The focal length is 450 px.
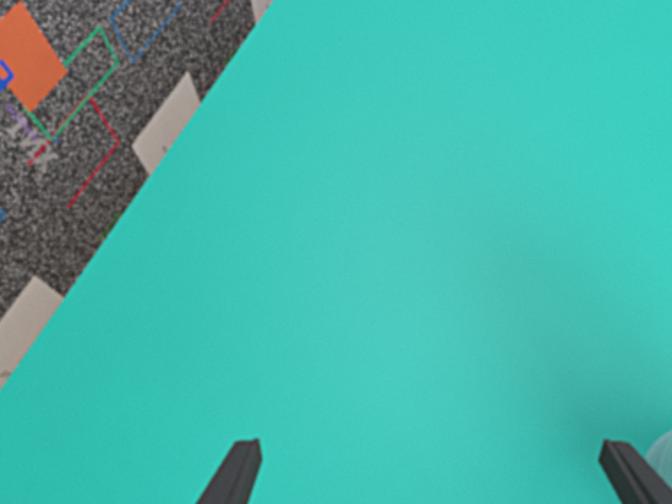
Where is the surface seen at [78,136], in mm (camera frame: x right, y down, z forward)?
(-249, -107, 505)

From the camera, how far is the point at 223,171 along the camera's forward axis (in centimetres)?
24.4

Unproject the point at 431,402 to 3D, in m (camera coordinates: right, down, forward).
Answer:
(0.040, 0.062, 0.174)

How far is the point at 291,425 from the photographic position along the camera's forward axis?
6.80 inches

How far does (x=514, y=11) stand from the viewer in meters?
0.309

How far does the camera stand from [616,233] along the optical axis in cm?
21.4

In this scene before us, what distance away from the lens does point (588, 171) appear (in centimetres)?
23.6

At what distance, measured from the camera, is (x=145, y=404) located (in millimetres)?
181

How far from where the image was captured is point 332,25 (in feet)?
0.998

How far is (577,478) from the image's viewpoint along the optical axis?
6.08 inches

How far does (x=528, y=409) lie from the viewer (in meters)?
0.170

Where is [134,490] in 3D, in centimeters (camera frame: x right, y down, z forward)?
(-7.3, 8.8, 16.3)
